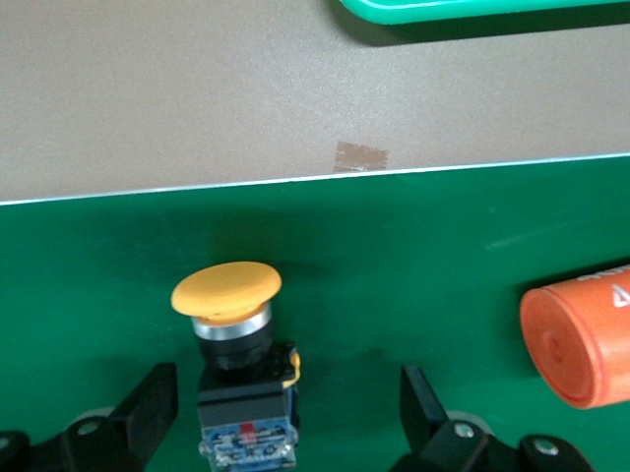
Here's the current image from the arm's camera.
Seen from the reverse side of a transparent slide of this photo, which side of the dark-green belt at (413, 256) is the orange cylinder at (581, 344) on: left or right?
Left

To swap the places of the yellow-capped button at (227, 295) and the orange cylinder at (581, 344), which way in the image must the yellow-capped button at (227, 295) move, right or left?
Right

If the dark-green belt at (413, 256) were dragged vertically to the bottom of the photo, would the bottom-left quarter contain it?
No

